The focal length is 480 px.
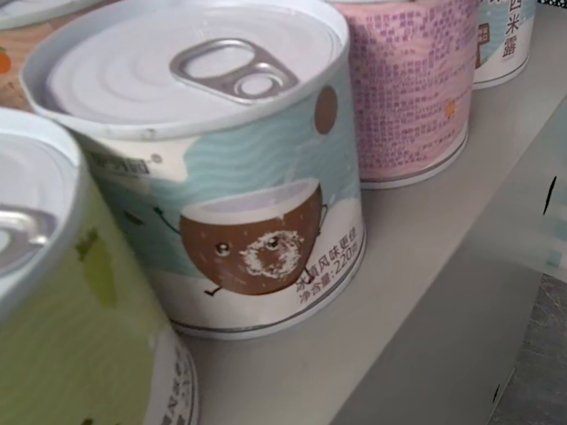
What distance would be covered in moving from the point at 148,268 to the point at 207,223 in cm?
2.3

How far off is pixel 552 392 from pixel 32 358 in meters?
0.506

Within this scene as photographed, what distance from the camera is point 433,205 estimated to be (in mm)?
166

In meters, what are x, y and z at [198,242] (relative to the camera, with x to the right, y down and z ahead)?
(-0.018, 0.007, 0.117)

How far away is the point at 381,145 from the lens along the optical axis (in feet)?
0.546

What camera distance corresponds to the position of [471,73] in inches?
6.70

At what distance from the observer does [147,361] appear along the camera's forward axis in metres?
0.105

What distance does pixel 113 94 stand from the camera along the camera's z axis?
0.120 m

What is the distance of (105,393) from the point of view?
0.094 meters

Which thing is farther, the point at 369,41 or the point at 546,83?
the point at 546,83

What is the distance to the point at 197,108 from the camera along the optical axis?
11.1 cm

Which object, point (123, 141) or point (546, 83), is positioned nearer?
point (123, 141)

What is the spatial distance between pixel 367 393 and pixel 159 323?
57 millimetres

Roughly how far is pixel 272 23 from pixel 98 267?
7.8 cm

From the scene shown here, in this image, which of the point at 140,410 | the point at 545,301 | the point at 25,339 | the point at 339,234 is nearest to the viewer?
the point at 25,339

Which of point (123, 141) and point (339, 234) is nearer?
point (123, 141)

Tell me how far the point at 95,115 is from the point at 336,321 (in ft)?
0.246

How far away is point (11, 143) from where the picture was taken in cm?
10.7

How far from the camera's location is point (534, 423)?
0.425 meters

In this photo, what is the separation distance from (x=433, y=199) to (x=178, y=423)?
10.7 cm

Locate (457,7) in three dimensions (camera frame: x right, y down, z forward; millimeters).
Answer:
(54, -59, 146)

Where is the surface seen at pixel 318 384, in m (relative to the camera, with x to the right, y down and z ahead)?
(0.009, 0.043, 0.125)

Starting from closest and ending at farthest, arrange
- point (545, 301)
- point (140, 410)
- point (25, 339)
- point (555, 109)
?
point (25, 339) < point (140, 410) < point (555, 109) < point (545, 301)
